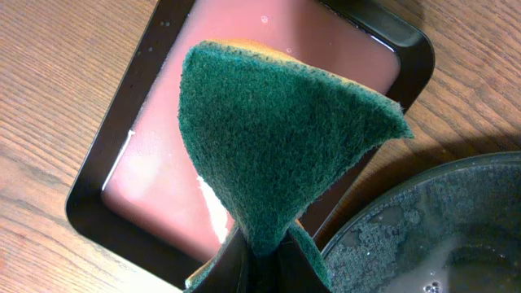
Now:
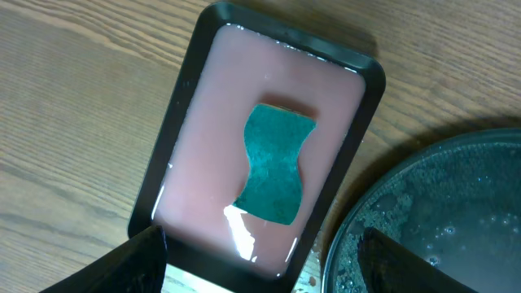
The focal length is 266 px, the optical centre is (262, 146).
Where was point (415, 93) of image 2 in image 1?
[455, 90]
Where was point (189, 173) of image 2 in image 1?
[156, 144]
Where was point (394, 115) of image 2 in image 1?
[423, 114]
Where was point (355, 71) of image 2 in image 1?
[390, 48]
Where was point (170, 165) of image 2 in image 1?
[133, 132]
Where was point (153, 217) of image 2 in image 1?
[105, 191]
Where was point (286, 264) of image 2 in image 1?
hidden
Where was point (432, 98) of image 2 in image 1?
[474, 100]
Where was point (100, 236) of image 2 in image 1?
[37, 203]
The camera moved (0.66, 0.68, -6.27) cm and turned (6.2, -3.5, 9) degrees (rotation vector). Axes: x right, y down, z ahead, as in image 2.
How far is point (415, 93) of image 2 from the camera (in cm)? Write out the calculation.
Same point in image 1: (455, 90)
Lens distortion: small
Corrected for the turn = (455, 90) rotated by (-6.2, 3.5, -9) degrees = (467, 86)
Parallax in x = 467 - 415 = 52 px
Pixels from centre = 467 - 262 = 205 px
Depth = (focal length · move right - pixels from centre · move ahead) / parallax = (266 · 0.66 - 205 · (-6.27)) / 52 = (175.56 - (-1285.35)) / 52 = 1460.91 / 52 = 28.1 cm
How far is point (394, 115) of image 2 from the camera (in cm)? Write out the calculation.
Same point in image 1: (423, 114)
Lens distortion: small
Corrected for the turn = (423, 114) rotated by (-6.2, 3.5, -9) degrees = (439, 115)
Parallax in x = 439 - 394 = 45 px
Pixels from centre = 439 - 262 = 177 px
Depth = (focal length · move right - pixels from centre · move ahead) / parallax = (266 · 0.66 - 177 · (-6.27)) / 45 = (175.56 - (-1109.79)) / 45 = 1285.35 / 45 = 28.6 cm
